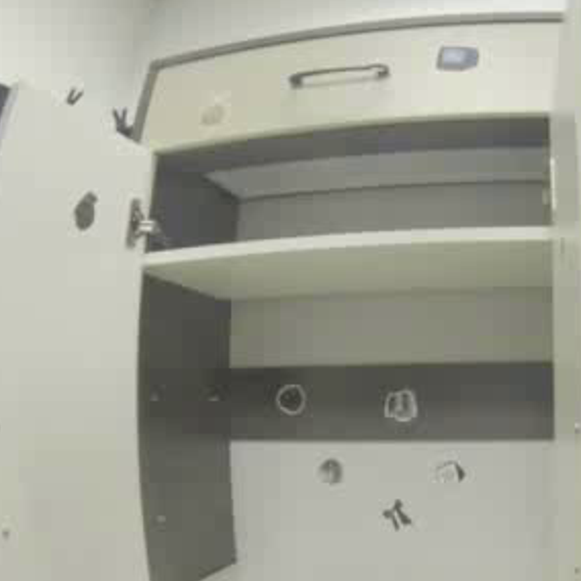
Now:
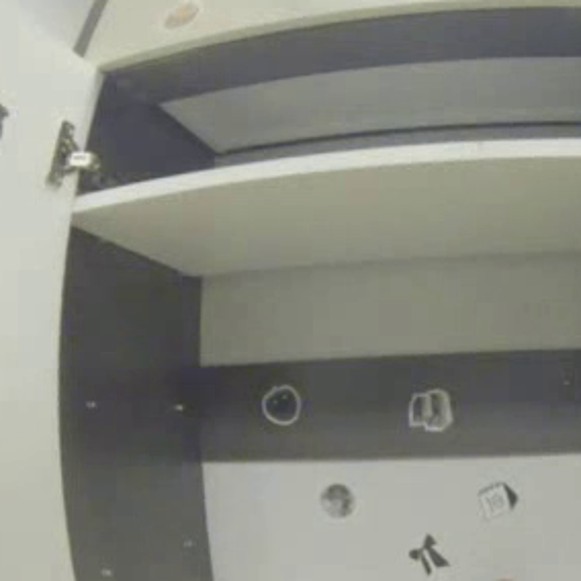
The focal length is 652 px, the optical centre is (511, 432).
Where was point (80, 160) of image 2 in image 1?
[147, 226]
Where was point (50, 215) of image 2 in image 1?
[128, 269]
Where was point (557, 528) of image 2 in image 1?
[493, 496]
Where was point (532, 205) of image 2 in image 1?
[468, 264]
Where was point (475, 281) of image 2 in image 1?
[436, 310]
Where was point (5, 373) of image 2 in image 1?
[104, 382]
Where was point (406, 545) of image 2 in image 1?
[380, 506]
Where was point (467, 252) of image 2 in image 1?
[430, 288]
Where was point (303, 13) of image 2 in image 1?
[300, 122]
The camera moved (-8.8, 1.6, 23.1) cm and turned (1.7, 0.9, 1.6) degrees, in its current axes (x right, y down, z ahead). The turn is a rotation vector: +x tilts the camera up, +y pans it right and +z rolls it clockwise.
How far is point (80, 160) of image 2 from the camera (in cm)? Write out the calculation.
Same point in image 1: (147, 226)
Lens distortion: too large to triangulate
Depth by eye ≈ 39.9 cm
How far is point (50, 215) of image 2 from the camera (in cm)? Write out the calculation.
Same point in image 1: (128, 269)
Lens distortion: too large to triangulate
Depth by eye ≈ 38.1 cm
